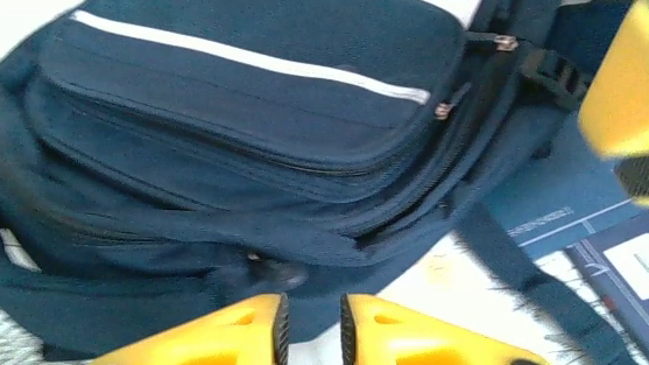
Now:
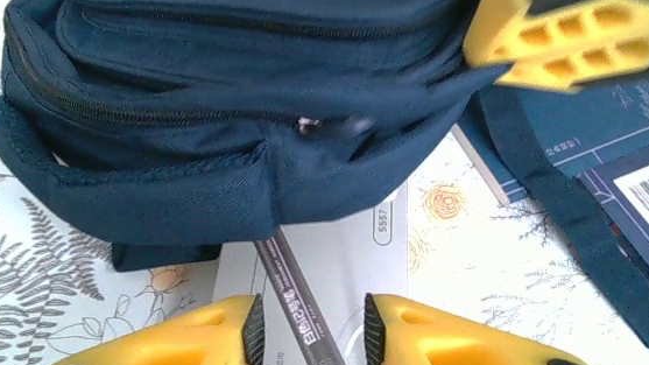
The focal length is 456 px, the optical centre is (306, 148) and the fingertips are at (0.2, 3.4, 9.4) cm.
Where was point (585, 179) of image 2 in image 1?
[575, 250]
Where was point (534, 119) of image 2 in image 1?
[521, 189]
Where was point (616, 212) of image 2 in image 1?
[608, 285]
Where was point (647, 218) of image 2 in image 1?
[639, 292]
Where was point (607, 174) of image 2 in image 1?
[598, 245]
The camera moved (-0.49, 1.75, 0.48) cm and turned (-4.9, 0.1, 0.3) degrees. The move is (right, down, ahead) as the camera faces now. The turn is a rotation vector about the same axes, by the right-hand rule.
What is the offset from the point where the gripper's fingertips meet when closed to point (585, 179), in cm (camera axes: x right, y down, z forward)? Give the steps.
Same point in image 1: (575, 250)
Lens distortion: small
Without the rotation = (575, 250) rotated by (4.9, -0.1, -0.3) degrees = (570, 208)
Parallax in y = 208 - 179 = 29 px
Pixels from centre = 208 - 148 = 60 px
Depth = (focal length * move down - pixels from centre * move ahead) / parallax = (456 * 1.75 - 60 * 0.48) / 29 = (798 - 28.8) / 29 = 769.2 / 29 = 26.5 cm
Right of the camera ≈ 16.4 cm
Down from the camera ≈ 1.8 cm
Offset = (right, down, depth) - fingertips = (16.4, 1.8, 26.5) - (0.2, 3.4, 9.4) = (16.2, -1.6, 17.1) cm
Between the fingers? no
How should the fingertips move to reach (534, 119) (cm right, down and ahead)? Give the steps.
Same point in image 1: (521, 189)
Lens distortion: small
Without the rotation = (521, 189) rotated by (4.9, -0.1, -0.3) degrees = (519, 149)
Parallax in y = 149 - 119 = 30 px
Pixels from centre = 149 - 148 = 1 px
Depth = (focal length * move down - pixels from centre * move ahead) / parallax = (456 * 1.75 - 1 * 0.48) / 30 = (798 - 0.48) / 30 = 797.52 / 30 = 26.6 cm
Right of the camera = (x - centre x) * depth / focal length = (534 - 306) * 26.6 / 456 = 13.3 cm
Down from the camera = (y - centre y) * depth / focal length = (119 - 148) * 26.6 / 456 = -1.7 cm
Offset = (right, down, depth) - fingertips = (13.3, -1.7, 26.6) - (0.2, 3.4, 9.4) = (13.1, -5.1, 17.2) cm
Between the fingers? no
